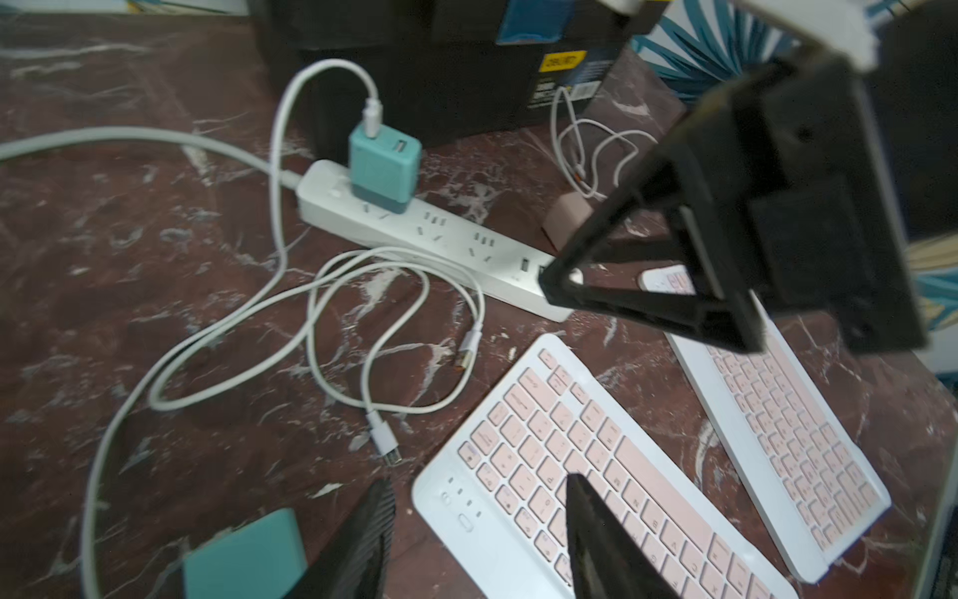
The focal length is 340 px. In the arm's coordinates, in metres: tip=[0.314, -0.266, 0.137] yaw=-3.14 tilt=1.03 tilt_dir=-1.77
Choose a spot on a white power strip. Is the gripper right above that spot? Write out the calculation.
White power strip: pixel (503, 263)
Spot straight below the gripper: (411, 498)
Error right in the picture ≈ 0.052 m
Error up in the picture ≈ 0.148 m
Picture right, in the arm's axes = (cos(yaw), sin(yaw)) = (cos(-3.14), sin(-3.14)) = (-1.000, -0.002)
Picture up, in the arm's axes = (-sin(yaw), cos(yaw)) = (0.002, -1.000)
Move = error right * picture right + error up * picture up = 0.052 * (-1.000, -0.002) + 0.148 * (0.002, -1.000) = (-0.052, -0.148) m
Goal = tip + move = (0.314, -0.266) + (-0.052, -0.148) = (0.262, -0.414) m
Distance to move = sqrt((-0.052)^2 + (-0.148)^2) = 0.157 m
Lined up (within 0.02 m)? 0.157 >= 0.02, so no
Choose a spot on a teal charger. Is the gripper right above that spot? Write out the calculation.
Teal charger: pixel (384, 156)
Spot straight below the gripper: (411, 498)
Error right in the picture ≈ -0.046 m
Error up in the picture ≈ 0.173 m
Picture right, in the arm's axes = (cos(yaw), sin(yaw)) = (cos(-3.14), sin(-3.14)) = (-1.000, -0.002)
Picture up, in the arm's axes = (-sin(yaw), cos(yaw)) = (0.002, -1.000)
Move = error right * picture right + error up * picture up = -0.046 * (-1.000, -0.002) + 0.173 * (0.002, -1.000) = (0.046, -0.173) m
Goal = tip + move = (0.314, -0.266) + (0.046, -0.173) = (0.360, -0.439) m
Distance to move = sqrt(0.046^2 + (-0.173)^2) = 0.179 m
Lined up (within 0.02 m)? 0.179 >= 0.02, so no
